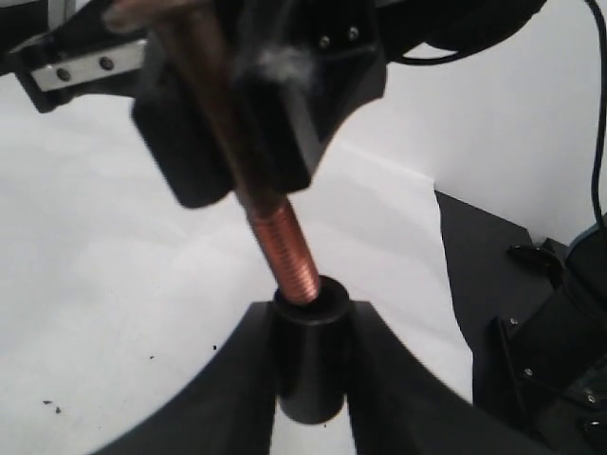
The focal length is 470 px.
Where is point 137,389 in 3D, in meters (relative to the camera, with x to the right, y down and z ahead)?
(-0.119, 0.130, 0.337)

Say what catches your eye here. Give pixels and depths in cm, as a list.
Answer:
- copper bolt [282, 248]: 9.3 cm
- black sleeve [309, 373]: 10.7 cm

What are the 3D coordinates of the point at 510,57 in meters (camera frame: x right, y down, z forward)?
(0.293, -0.213, 0.671)

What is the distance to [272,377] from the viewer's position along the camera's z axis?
103 mm

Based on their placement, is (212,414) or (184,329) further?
(184,329)

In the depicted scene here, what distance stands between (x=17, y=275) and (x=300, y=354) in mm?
357

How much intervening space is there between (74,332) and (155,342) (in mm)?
59

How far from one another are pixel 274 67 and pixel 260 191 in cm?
2.2

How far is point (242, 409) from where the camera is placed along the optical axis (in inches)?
2.82

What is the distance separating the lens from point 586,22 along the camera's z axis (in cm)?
62.6

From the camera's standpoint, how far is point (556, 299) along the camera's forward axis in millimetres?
497

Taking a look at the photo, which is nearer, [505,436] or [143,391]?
[505,436]

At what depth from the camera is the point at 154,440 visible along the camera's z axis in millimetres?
62

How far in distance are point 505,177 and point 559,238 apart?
0.468ft

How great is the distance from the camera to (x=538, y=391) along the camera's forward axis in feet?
1.597

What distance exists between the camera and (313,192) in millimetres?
663

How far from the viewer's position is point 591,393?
20.02 inches

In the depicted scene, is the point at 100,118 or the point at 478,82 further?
the point at 478,82
